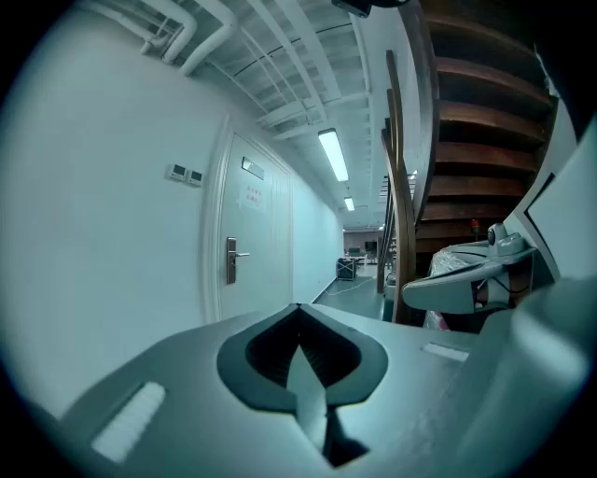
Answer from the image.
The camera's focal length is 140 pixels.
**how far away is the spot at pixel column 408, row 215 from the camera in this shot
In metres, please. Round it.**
1.03 metres

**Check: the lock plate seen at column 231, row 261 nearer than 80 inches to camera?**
Yes

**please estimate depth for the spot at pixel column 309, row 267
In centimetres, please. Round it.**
217 centimetres

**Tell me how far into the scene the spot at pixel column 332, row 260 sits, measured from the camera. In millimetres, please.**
3630 millimetres

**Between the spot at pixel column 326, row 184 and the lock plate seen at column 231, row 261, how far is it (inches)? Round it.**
108 inches

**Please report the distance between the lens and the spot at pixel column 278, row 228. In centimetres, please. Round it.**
145 centimetres

